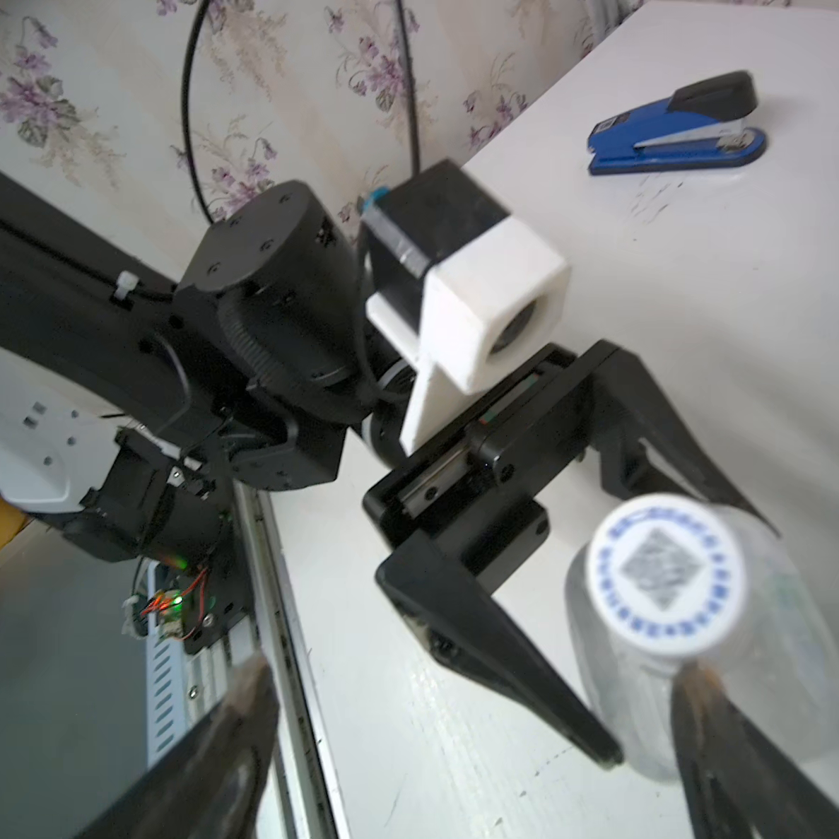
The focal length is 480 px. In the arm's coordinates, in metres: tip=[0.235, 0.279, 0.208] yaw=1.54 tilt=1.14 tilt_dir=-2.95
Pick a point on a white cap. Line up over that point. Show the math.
White cap: at (664, 555)
Spot straight below the gripper: (539, 718)
Error right in the image ~ 0.041 m
Error up in the image ~ 0.019 m
Image right, in the arm's axes = (cos(yaw), sin(yaw)) = (cos(1.54), sin(1.54)) = (0.031, 1.000)
Image up, in the arm's axes = (-sin(yaw), cos(yaw)) = (-1.000, 0.031)
Move = error right * image right + error up * image up = 0.041 * (0.031, 1.000) + 0.019 * (-1.000, 0.031) = (-0.018, 0.042) m
Target = tip + move = (0.235, 0.279) + (-0.018, 0.042) = (0.217, 0.321) m
Length of the move = sqrt((-0.018)**2 + 0.042**2) = 0.046 m
Lined up already (within 0.02 m)? 0.046 >= 0.02, so no
